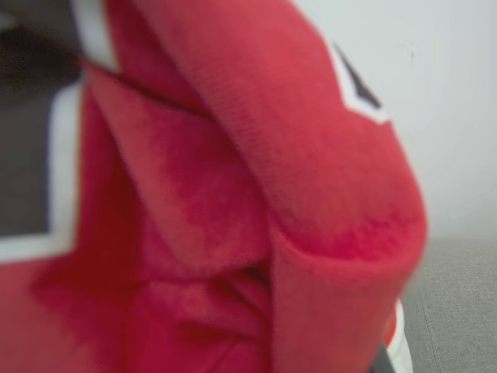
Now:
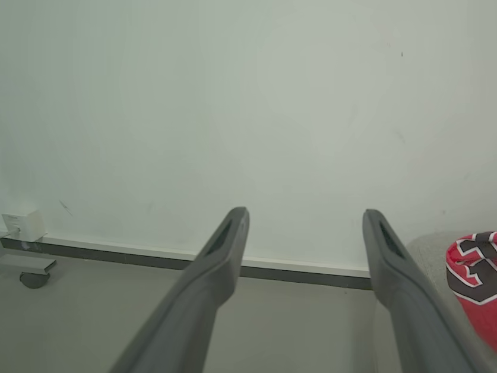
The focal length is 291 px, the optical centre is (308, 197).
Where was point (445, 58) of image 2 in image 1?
[454, 63]
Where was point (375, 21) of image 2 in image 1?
[386, 21]
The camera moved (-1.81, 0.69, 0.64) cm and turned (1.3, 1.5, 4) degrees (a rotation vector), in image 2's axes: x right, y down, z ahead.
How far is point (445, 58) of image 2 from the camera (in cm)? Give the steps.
Same point in image 1: (454, 63)
Lens distortion: small
Corrected for the turn = (454, 63) rotated by (-1.3, -1.5, -4) degrees = (434, 63)
Disparity in x = 434 − 445 = -11 px
Pixels from centre = 434 − 308 = 126 px
Depth = (focal length × move right − pixels from centre × move ahead) / disparity = (291 × (-1.81) − 126 × 0.64) / (-11) = (-526.71 − 80.64) / (-11) = -607.35 / (-11) = 55.2 cm
